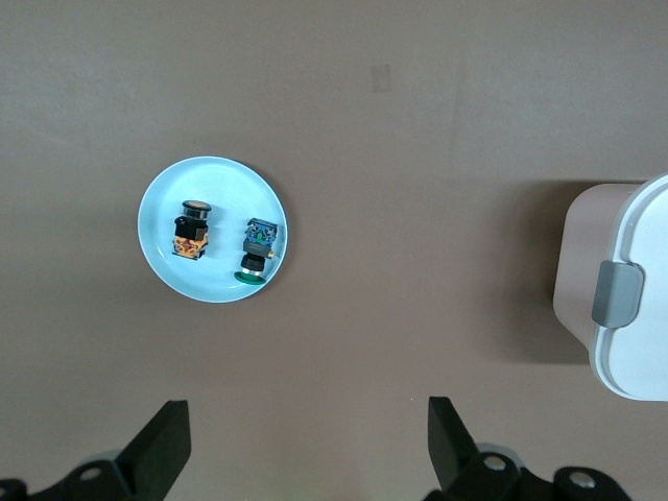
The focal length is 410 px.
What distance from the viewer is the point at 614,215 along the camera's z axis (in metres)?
0.386

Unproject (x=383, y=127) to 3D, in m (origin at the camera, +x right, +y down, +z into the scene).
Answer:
(0.056, -0.155, 0.492)

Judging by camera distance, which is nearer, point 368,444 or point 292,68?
point 292,68

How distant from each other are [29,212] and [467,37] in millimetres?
582

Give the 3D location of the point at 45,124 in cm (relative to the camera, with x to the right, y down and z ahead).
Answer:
(-35.5, -15.8, 48.7)

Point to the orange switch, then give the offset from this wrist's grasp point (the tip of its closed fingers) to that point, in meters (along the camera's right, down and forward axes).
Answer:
(190, 230), offset (-0.168, -0.092, 0.325)

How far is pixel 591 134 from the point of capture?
1.624 feet

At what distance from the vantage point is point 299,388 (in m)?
0.580

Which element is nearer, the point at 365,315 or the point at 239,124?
the point at 239,124

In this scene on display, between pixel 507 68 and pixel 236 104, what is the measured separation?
326mm

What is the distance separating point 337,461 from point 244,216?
0.394 metres

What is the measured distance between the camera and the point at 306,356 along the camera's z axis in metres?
0.567

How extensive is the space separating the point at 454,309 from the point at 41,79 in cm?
58.8

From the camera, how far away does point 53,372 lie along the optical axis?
1.870 ft

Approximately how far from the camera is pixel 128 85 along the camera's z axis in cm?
47.7

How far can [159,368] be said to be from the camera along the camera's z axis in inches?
22.46

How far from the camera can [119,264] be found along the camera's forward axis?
532 mm

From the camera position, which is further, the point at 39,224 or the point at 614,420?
the point at 614,420
